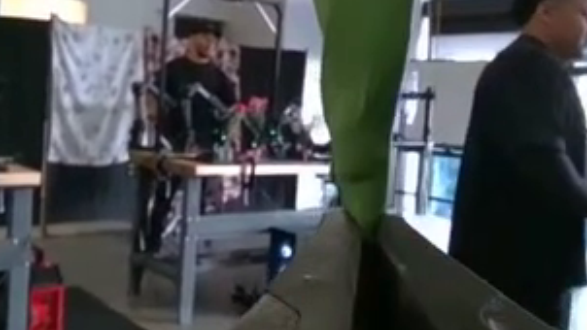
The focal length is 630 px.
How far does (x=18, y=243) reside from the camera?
266.7 centimetres

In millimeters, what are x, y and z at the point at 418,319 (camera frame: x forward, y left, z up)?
(74, -15, -18)

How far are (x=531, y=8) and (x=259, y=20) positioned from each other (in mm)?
3262

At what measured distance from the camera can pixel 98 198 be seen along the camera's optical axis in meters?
5.637

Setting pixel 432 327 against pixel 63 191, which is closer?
pixel 432 327

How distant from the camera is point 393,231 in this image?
98 millimetres

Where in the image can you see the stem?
[358, 74]

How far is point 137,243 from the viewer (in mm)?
3833

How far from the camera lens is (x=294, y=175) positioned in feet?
12.517

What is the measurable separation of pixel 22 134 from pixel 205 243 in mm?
2356

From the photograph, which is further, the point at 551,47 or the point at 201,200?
the point at 201,200

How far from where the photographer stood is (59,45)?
5.388m

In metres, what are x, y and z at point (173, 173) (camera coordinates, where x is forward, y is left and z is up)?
(3.494, 0.656, -0.046)

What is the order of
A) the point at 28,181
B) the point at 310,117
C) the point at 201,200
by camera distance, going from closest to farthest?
the point at 28,181, the point at 201,200, the point at 310,117

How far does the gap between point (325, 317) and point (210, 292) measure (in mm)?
3993

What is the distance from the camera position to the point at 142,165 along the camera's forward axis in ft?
12.506

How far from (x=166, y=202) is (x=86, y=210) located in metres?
2.187

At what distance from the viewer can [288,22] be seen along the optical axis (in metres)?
4.873
